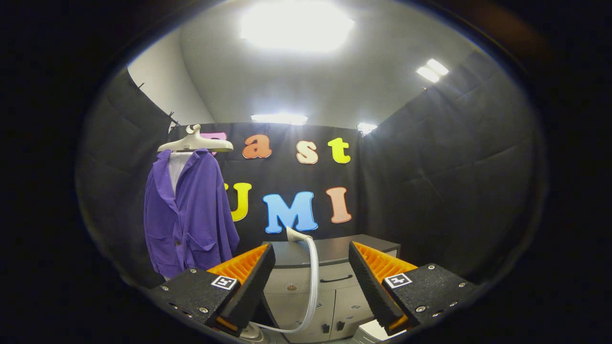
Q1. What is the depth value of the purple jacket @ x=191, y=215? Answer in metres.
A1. About 0.369 metres

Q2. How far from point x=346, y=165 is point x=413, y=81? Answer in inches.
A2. About 89.0 inches

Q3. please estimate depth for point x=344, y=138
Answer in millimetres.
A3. About 1333 millimetres

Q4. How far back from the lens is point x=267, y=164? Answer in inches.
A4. About 42.0 inches

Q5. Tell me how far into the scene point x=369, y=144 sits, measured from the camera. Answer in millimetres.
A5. About 1181 millimetres

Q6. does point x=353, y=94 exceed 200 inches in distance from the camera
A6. No

